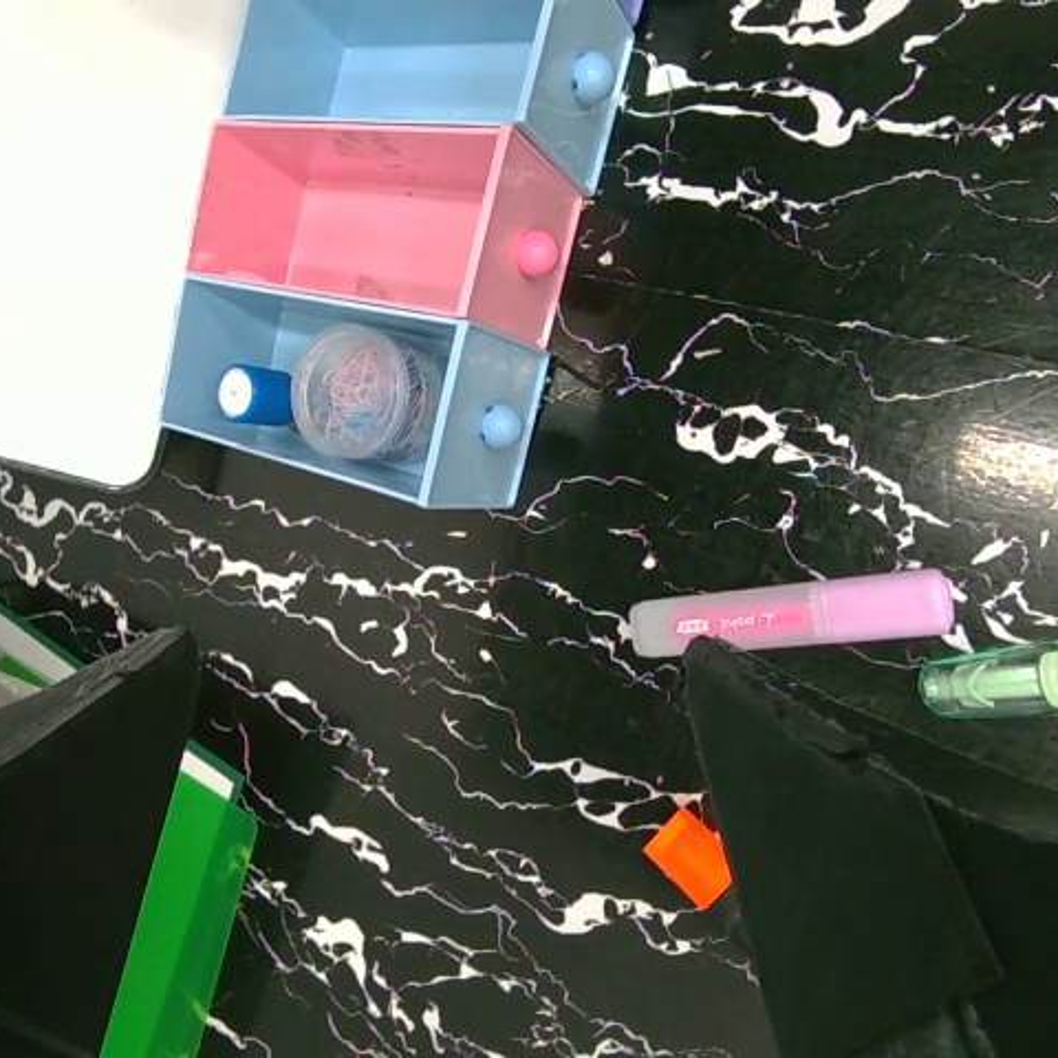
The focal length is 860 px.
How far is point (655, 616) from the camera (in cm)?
35.5
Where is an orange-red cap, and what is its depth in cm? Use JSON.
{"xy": [684, 849], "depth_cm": 34.2}
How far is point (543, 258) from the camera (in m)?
0.354
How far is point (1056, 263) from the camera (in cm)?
29.9
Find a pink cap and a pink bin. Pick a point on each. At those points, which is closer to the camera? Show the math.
Pink cap: at (891, 605), depth ≈ 30.6 cm
Pink bin: at (450, 221), depth ≈ 42.0 cm
Depths: 30.6 < 42.0
Answer: pink cap
